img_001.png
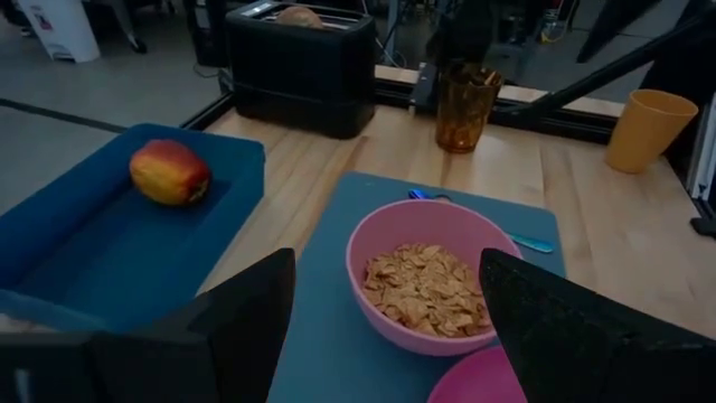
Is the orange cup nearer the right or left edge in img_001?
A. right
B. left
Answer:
A
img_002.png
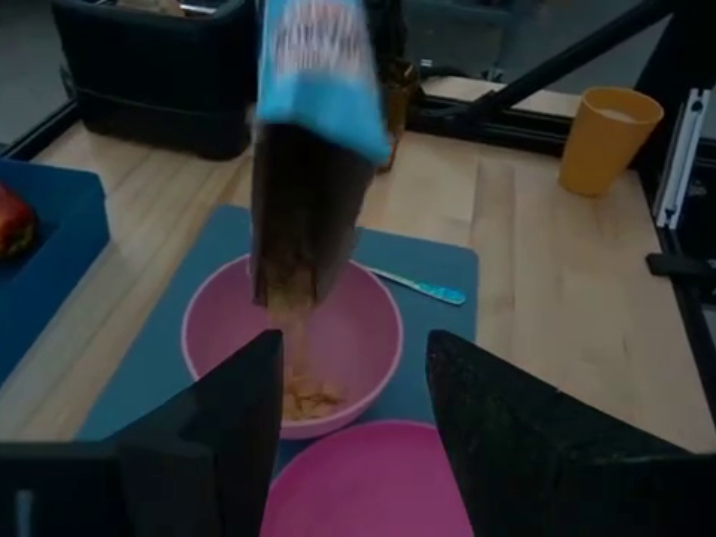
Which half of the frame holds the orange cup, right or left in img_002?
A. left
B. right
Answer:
B
